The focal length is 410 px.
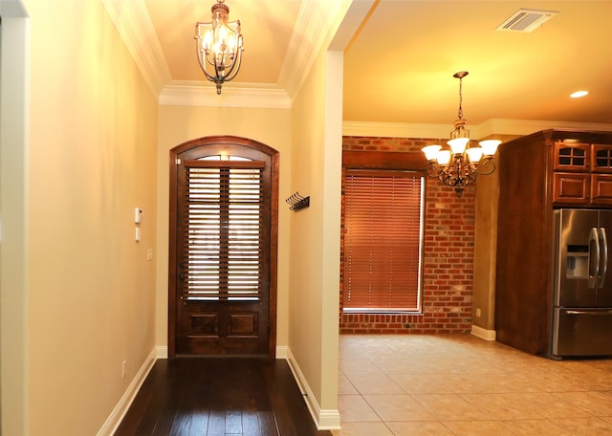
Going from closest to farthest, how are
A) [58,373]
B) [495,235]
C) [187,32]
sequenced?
1. [58,373]
2. [187,32]
3. [495,235]

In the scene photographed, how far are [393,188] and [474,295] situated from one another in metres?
1.86

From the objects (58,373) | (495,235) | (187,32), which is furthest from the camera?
(495,235)

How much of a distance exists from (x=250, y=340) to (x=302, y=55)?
295 cm

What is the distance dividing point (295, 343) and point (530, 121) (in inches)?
163

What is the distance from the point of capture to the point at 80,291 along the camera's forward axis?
2.20 metres

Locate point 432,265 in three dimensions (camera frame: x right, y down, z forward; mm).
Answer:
(1739, 650, 5684)

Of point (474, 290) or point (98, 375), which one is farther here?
point (474, 290)

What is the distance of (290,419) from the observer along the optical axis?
3006mm

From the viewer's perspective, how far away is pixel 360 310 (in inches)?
221

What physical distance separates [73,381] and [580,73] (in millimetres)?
4593

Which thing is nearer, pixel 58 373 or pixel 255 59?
pixel 58 373

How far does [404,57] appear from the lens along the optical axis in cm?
354

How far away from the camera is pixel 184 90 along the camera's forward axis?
4.39 meters

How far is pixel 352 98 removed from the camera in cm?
460

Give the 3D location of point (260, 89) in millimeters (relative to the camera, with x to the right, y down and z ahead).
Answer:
(-484, -1371, 4414)

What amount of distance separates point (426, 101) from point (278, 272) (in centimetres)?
254

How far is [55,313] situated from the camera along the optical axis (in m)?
1.90

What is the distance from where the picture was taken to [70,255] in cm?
206

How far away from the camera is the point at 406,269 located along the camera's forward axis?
570 cm

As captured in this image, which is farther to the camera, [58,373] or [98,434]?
[98,434]

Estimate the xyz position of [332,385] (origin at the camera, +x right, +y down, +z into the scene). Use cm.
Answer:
(18, 116, 286)

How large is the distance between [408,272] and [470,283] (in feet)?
2.95
